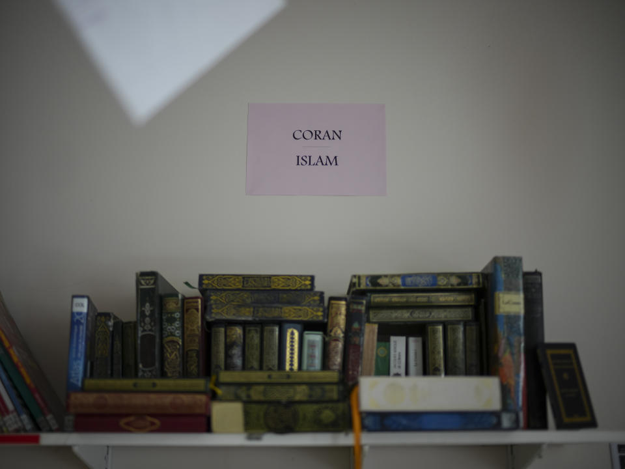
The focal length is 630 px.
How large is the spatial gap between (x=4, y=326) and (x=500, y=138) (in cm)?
120

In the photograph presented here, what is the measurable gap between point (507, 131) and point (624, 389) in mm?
651

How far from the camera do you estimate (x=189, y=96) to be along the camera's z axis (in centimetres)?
159

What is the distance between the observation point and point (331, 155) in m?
1.53

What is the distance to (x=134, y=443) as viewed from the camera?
1.09 metres

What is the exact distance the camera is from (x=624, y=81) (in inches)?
61.5

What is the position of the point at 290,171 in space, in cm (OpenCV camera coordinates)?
(-5, -15, 153)

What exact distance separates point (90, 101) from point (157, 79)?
18 cm

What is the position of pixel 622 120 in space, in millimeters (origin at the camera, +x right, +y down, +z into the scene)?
(758, -280, 1543)

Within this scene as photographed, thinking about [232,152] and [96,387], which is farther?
[232,152]

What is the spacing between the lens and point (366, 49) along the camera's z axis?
1.61 metres

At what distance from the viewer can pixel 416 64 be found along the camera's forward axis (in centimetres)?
159

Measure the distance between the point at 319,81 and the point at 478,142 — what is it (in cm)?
42

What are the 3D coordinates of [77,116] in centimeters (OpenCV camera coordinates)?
(-59, -30, 158)

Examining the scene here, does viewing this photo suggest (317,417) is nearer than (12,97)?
Yes

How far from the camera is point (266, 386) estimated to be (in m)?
1.12

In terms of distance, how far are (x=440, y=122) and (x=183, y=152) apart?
0.64 meters

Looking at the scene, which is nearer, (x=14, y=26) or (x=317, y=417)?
(x=317, y=417)

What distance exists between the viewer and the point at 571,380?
44.6 inches

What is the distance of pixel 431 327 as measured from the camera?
124cm

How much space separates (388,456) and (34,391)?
75cm
